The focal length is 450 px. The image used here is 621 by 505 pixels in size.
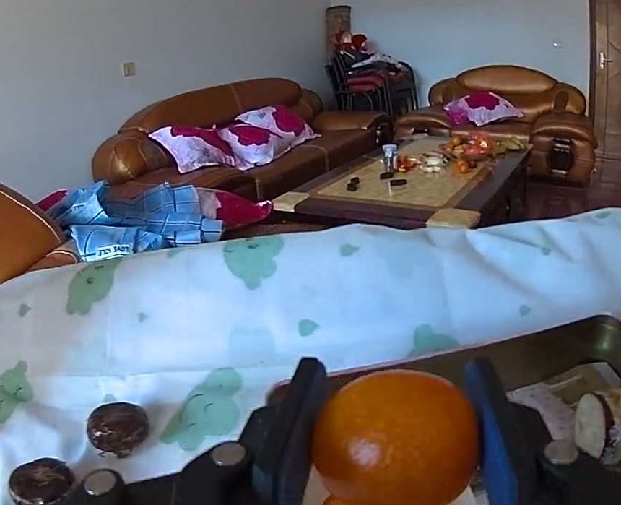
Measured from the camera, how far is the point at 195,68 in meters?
2.990

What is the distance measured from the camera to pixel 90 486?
0.070 m

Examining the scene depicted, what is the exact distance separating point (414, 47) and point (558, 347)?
4.374m

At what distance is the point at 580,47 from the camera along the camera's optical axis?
10.396ft

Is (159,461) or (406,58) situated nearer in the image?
(159,461)

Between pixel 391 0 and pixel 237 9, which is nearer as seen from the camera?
pixel 237 9

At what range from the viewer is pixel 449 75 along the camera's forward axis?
12.794 ft

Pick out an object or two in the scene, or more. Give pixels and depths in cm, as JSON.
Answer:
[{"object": "cloud-print tablecloth", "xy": [263, 299], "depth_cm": 29.4}]

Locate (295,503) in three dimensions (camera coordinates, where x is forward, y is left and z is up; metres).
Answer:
(0.081, 0.005, -0.051)

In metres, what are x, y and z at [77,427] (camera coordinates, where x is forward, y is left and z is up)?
(0.251, 0.162, -0.113)

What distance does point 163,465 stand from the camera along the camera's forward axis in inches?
8.72

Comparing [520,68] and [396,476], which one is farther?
[520,68]

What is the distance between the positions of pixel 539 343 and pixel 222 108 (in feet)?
9.776

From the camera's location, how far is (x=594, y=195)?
267.9 cm

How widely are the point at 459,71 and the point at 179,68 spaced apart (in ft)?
8.492

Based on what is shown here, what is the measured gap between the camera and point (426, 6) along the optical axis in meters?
3.740

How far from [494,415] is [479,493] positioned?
0.125 metres

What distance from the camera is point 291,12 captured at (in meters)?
3.734
